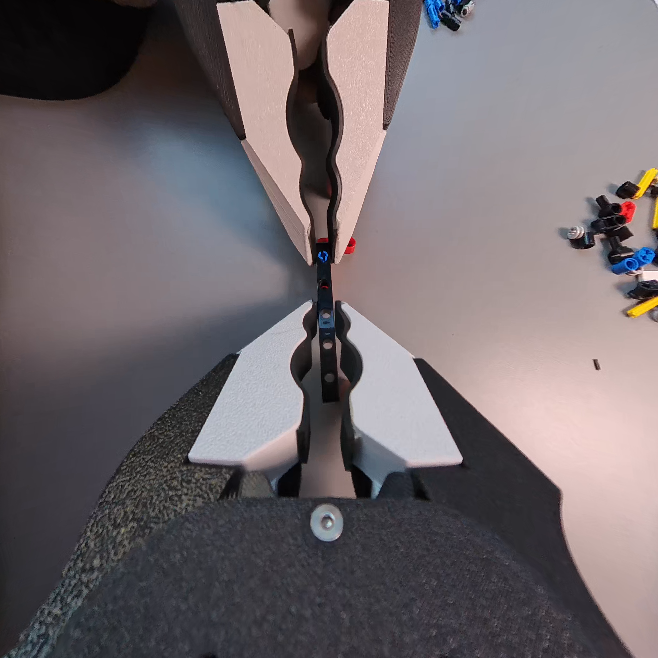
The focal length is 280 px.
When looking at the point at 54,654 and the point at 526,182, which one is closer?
the point at 54,654

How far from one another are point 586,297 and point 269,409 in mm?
195

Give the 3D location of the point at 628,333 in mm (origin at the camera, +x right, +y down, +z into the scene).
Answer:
(174, 3, 160)

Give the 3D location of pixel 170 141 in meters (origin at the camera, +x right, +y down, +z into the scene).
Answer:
(-0.108, -0.128, 0.188)

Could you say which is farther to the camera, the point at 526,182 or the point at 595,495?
the point at 526,182

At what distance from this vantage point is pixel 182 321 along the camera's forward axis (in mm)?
165

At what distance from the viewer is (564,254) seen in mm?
169

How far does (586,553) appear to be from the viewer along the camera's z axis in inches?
5.51

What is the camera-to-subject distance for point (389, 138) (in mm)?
186

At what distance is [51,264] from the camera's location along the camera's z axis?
172 mm

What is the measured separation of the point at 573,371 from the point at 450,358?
6.9 centimetres

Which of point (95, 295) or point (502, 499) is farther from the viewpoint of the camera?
point (95, 295)

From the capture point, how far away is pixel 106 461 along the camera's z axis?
5.93 inches

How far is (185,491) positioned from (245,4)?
15.7 centimetres

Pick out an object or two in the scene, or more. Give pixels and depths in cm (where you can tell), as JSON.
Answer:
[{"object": "red connector", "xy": [350, 245]}, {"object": "black holed beam", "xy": [327, 341], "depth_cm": 13.9}]

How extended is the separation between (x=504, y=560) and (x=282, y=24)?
0.187m

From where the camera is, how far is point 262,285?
0.169m

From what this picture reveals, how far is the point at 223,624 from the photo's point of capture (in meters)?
0.039
